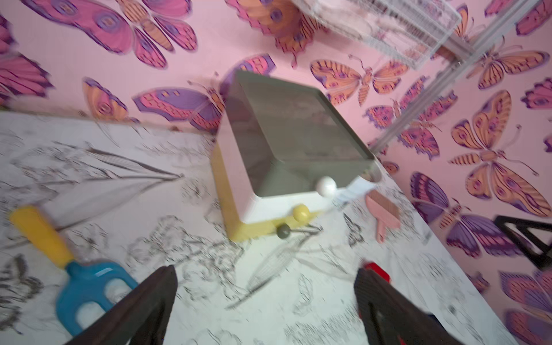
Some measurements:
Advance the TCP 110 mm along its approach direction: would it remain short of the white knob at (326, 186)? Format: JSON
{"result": true}

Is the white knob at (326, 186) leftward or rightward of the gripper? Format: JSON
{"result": "right"}

